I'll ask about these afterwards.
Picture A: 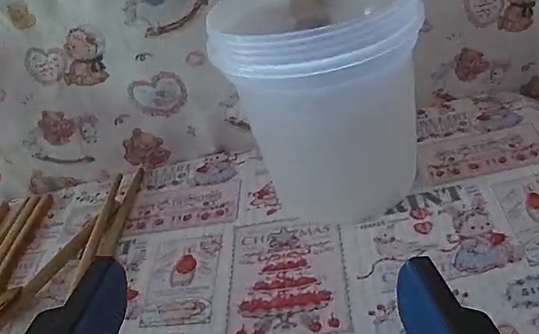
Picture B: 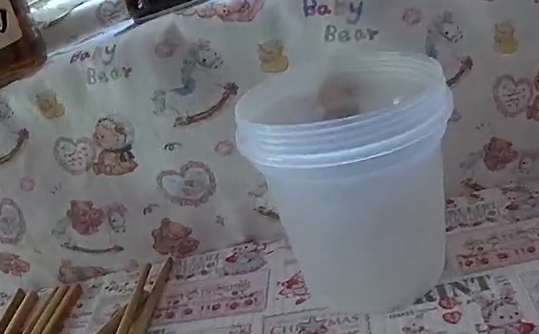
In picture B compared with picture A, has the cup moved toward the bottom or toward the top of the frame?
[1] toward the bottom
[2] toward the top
[1]
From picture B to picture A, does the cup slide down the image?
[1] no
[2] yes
[1]
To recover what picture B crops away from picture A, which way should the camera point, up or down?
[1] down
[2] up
[1]
